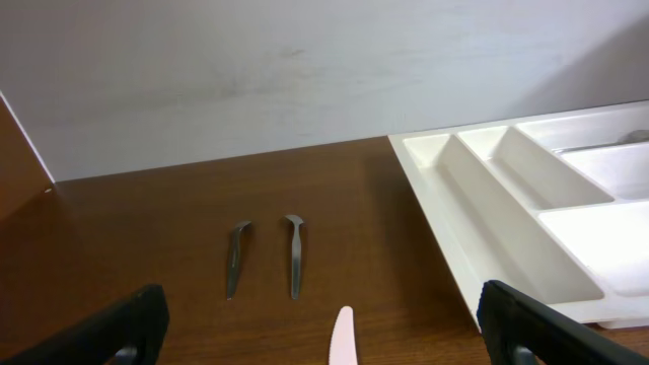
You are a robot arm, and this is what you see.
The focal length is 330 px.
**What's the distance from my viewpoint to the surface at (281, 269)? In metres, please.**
0.351 metres.

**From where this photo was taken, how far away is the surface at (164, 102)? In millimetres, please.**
582 millimetres.

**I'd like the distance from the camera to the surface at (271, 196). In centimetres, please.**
48.6 centimetres.

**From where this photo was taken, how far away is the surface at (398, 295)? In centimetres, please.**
30.0 centimetres.

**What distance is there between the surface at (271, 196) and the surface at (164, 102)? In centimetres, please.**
27.9 centimetres.

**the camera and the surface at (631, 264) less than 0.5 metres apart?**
Yep.

